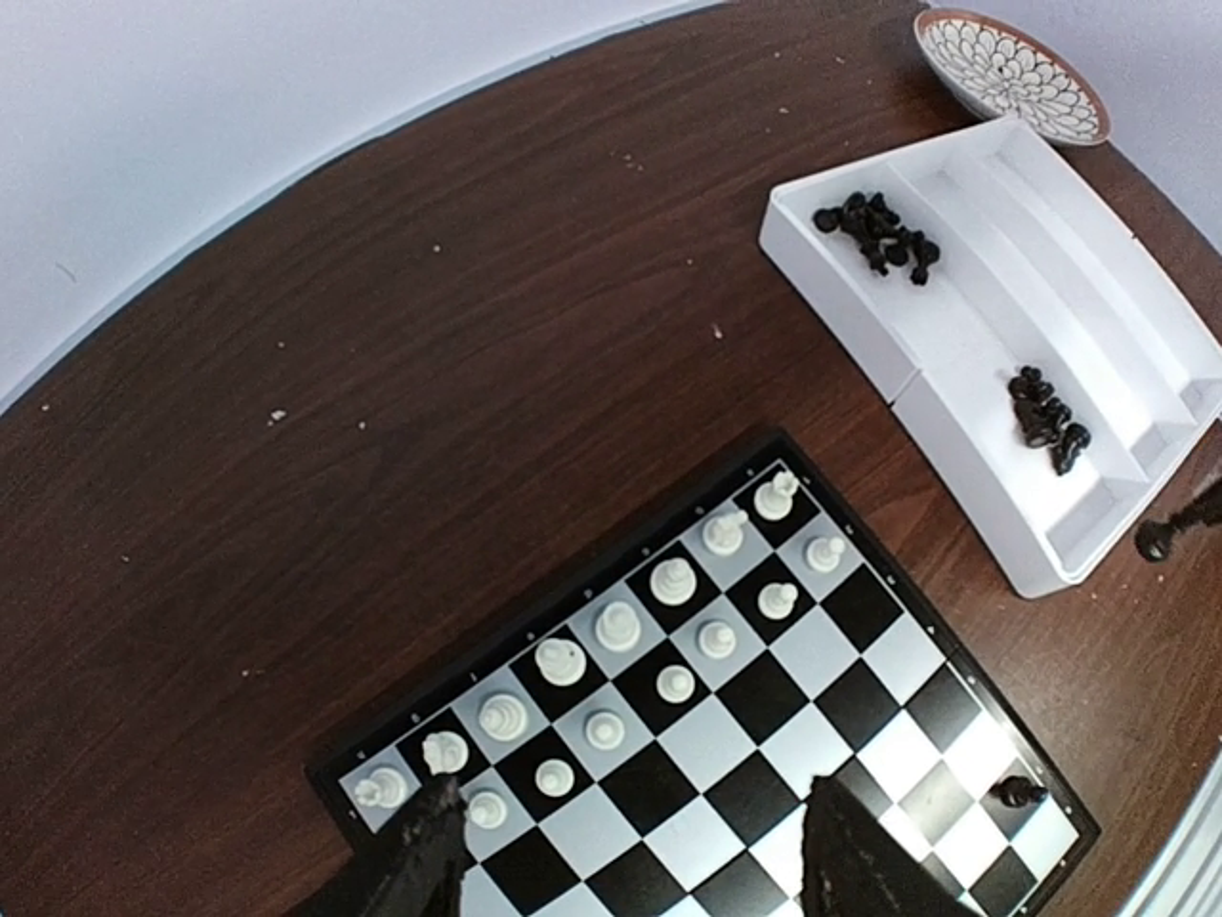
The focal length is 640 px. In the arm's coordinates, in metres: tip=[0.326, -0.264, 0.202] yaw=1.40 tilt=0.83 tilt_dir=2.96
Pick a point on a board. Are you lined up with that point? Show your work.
Board: at (860, 688)
Spot straight below the gripper: (624, 766)
Error right in the image ≈ 0.105 m
Error up in the image ≈ 0.031 m
Image right, in the arm's axes = (cos(yaw), sin(yaw)) = (cos(1.40), sin(1.40)) = (0.170, 0.985)
Image up, in the arm's axes = (-sin(yaw), cos(yaw)) = (-0.985, 0.170)
Move = error right × image right + error up × image up = 0.105 × (0.170, 0.985) + 0.031 × (-0.985, 0.170) = (-0.013, 0.109) m
Target = tip + move = (0.326, -0.264) + (-0.013, 0.109) = (0.313, -0.155) m
Distance to move = √((-0.013)² + 0.109²) = 0.110 m
Lined up (within 0.02 m)? 0.110 ≥ 0.02, so no
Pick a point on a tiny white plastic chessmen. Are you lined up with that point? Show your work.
Tiny white plastic chessmen: at (558, 658)
Spot straight below the gripper: (624, 766)
Error right in the image ≈ -0.029 m
Error up in the image ≈ 0.046 m
Image right, in the arm's axes = (cos(yaw), sin(yaw)) = (cos(1.40), sin(1.40)) = (0.170, 0.985)
Image up, in the arm's axes = (-sin(yaw), cos(yaw)) = (-0.985, 0.170)
Move = error right × image right + error up × image up = -0.029 × (0.170, 0.985) + 0.046 × (-0.985, 0.170) = (-0.050, -0.021) m
Target = tip + move = (0.326, -0.264) + (-0.050, -0.021) = (0.276, -0.285) m
Distance to move = √((-0.050)² + (-0.021)²) = 0.054 m
Lined up (within 0.02 m)? 0.054 ≥ 0.02, so no
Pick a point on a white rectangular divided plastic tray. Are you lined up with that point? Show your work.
White rectangular divided plastic tray: at (1041, 281)
Spot straight below the gripper: (624, 766)
Error right in the image ≈ 0.288 m
Error up in the image ≈ 0.289 m
Image right, in the arm's axes = (cos(yaw), sin(yaw)) = (cos(1.40), sin(1.40)) = (0.170, 0.985)
Image up, in the arm's axes = (-sin(yaw), cos(yaw)) = (-0.985, 0.170)
Move = error right × image right + error up × image up = 0.288 × (0.170, 0.985) + 0.289 × (-0.985, 0.170) = (-0.236, 0.333) m
Target = tip + move = (0.326, -0.264) + (-0.236, 0.333) = (0.090, 0.069) m
Distance to move = √((-0.236)² + 0.333²) = 0.408 m
Lined up (within 0.02 m)? 0.408 ≥ 0.02, so no
